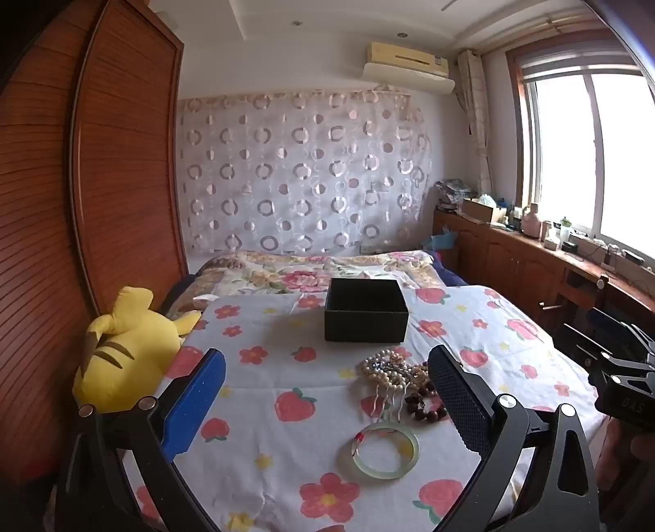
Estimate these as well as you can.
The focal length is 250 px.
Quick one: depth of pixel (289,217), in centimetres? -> Roughly 214.9 cm from the viewpoint.
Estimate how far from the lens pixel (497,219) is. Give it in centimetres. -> Looks like 157.6 cm.
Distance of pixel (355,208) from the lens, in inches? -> Pixel (355,208) sits about 86.1 in away.
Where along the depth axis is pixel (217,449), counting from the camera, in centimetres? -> Maybe 20.3 cm.
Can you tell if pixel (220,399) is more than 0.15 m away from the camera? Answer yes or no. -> Yes
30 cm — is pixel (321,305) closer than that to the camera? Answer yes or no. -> No
